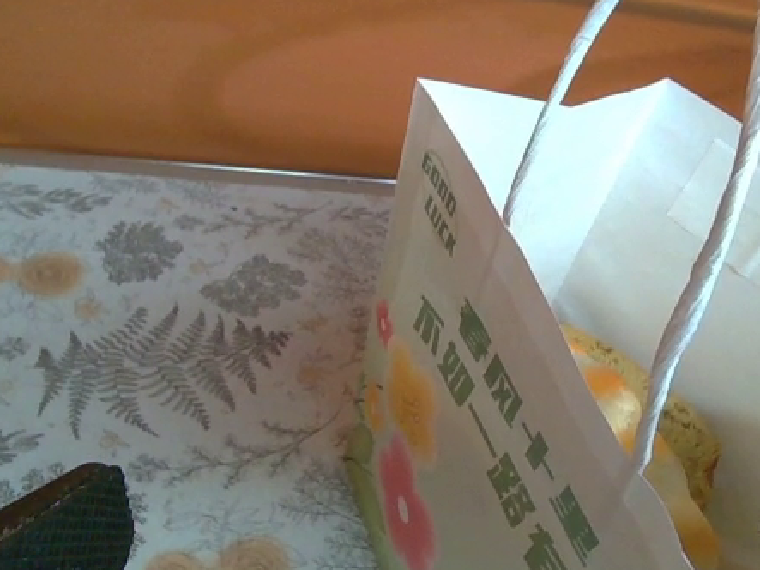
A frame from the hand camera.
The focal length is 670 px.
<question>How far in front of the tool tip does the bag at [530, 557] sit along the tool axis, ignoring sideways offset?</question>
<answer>7.1 centimeters</answer>
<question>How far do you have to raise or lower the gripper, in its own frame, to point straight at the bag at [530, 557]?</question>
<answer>9.7 centimeters down</answer>
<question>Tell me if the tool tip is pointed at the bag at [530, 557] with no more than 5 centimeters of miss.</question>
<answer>No</answer>
